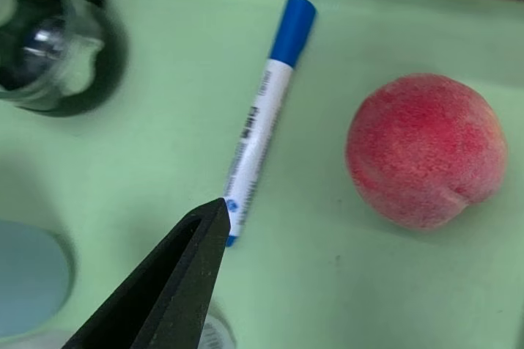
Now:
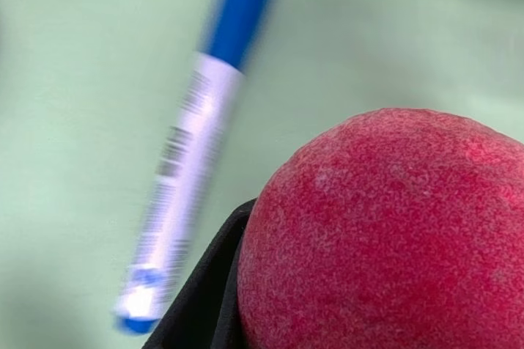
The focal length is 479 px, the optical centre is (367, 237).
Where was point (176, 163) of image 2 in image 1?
[251, 130]
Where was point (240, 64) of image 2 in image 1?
[295, 63]
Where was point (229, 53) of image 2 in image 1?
[286, 57]
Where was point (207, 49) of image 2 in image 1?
[272, 55]
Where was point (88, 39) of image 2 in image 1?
[190, 53]
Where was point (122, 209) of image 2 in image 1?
[212, 165]
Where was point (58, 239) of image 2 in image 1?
[168, 187]
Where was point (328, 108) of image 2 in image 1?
[352, 92]
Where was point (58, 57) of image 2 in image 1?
[169, 66]
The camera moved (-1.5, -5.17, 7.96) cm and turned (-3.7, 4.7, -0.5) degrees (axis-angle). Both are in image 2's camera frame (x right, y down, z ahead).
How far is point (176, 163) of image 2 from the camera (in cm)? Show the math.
In image 1: (251, 130)
Lens distortion: small
Without the rotation = (251, 130) rotated by (3.7, -4.7, 0.5) degrees = (207, 93)
Disparity in y = 93 − 163 = -70 px
Pixels from centre = 93 − 237 = -144 px
Depth = (focal length × move down − pixels from centre × move ahead) / disparity = (479 × (-5.17) − (-144) × 7.96) / (-70) = (-2476.43 − (-1146.24)) / (-70) = -1330.19 / (-70) = 19.0 cm
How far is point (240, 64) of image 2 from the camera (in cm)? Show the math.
In image 1: (295, 63)
Lens distortion: small
Without the rotation = (295, 63) rotated by (3.7, -4.7, 0.5) degrees = (253, 23)
Disparity in y = 23 − 64 = -41 px
Pixels from centre = 23 − 237 = -214 px
Depth = (focal length × move down − pixels from centre × move ahead) / disparity = (479 × (-5.17) − (-214) × 7.96) / (-41) = (-2476.43 − (-1703.44)) / (-41) = -772.99 / (-41) = 18.9 cm
